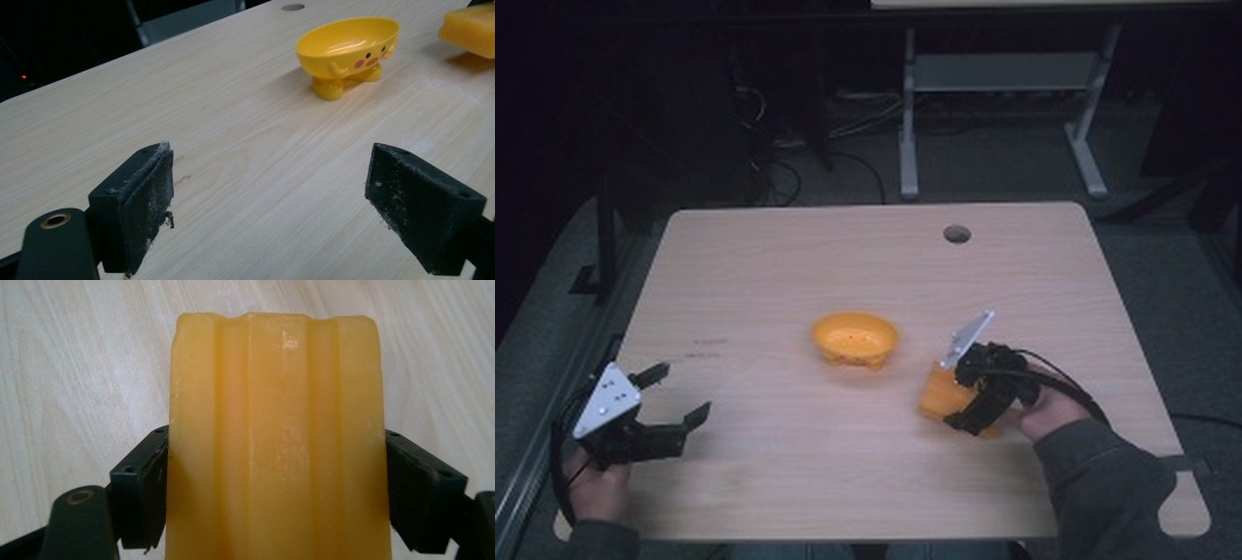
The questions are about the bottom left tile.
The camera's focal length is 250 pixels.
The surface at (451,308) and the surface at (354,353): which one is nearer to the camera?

surface at (354,353)

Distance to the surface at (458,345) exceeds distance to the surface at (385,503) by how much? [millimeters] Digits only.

69

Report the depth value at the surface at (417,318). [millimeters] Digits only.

147

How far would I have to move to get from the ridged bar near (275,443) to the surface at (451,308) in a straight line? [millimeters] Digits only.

153

